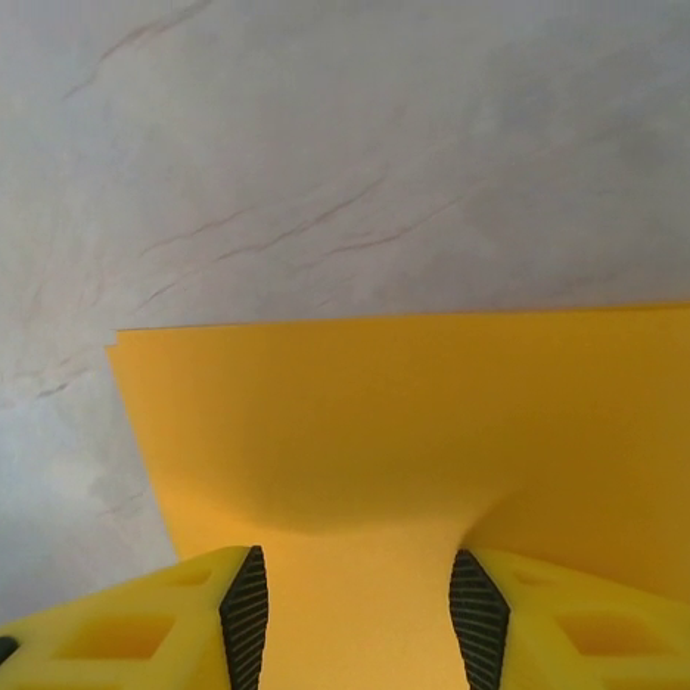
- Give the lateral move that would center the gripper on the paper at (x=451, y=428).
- 0.5 inches right.
